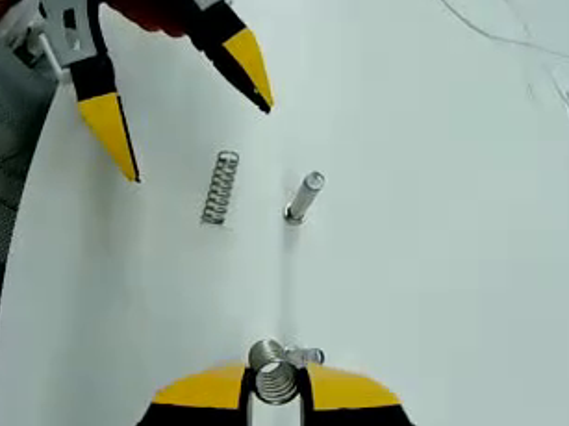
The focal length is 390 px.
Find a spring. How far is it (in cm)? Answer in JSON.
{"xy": [219, 197], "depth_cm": 27.5}
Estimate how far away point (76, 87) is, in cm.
17.6
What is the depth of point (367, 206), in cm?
29.6
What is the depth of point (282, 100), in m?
0.32
